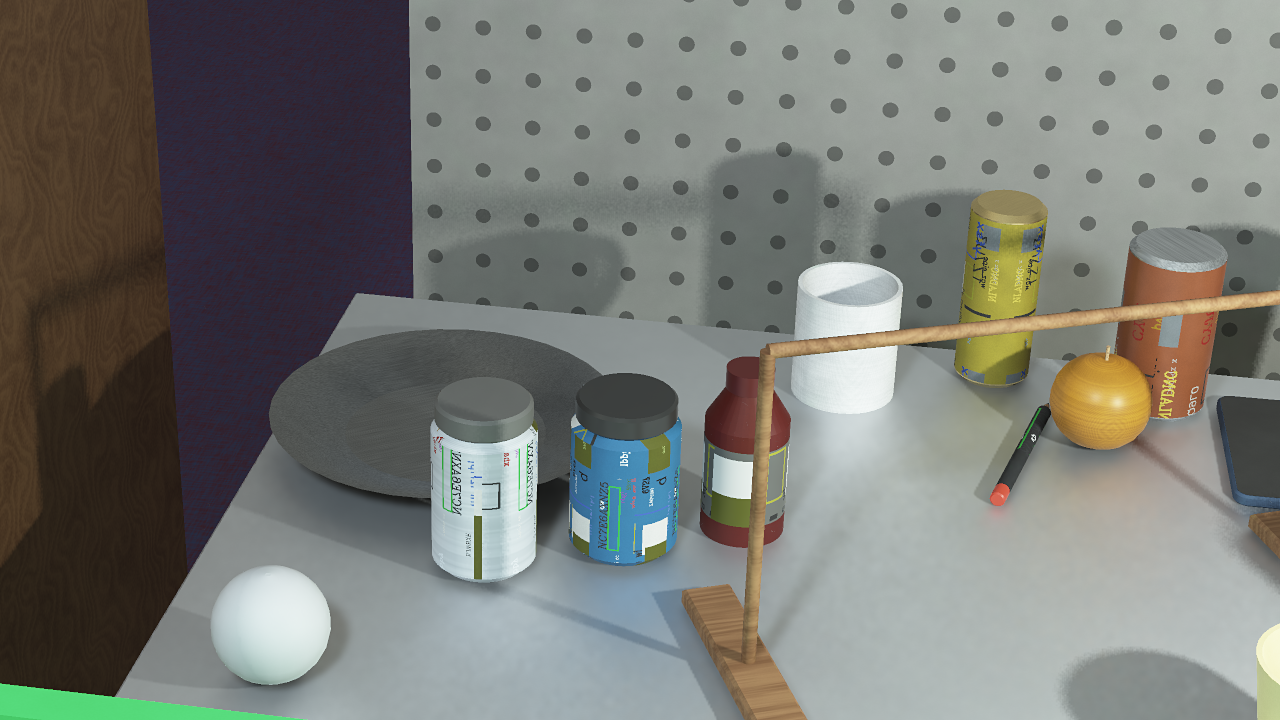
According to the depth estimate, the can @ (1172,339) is 1.57 m from the camera.
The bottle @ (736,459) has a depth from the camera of 1.41 m.
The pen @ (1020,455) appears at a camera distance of 1.53 m.
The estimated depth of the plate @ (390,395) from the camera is 1.59 m.
